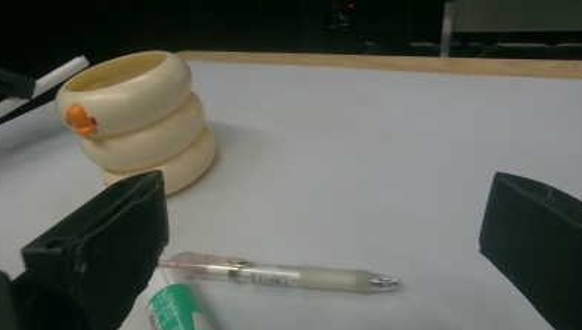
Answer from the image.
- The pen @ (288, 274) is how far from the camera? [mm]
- ~180 mm
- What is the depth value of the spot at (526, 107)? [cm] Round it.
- ~28 cm
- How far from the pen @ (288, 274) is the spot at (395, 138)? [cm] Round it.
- ~16 cm
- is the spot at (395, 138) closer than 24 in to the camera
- yes
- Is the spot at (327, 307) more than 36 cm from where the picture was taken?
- no
